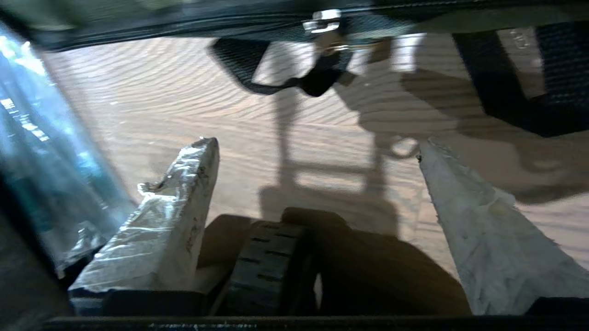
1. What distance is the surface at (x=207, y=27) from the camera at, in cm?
Around 10.6 cm
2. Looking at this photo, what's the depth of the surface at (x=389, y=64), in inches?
Around 9.7 in
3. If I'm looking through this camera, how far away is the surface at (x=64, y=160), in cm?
Around 42.9 cm
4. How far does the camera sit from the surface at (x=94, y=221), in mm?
Around 482 mm
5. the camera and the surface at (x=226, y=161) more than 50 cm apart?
No
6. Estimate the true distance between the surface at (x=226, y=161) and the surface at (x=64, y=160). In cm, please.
Around 25.6 cm
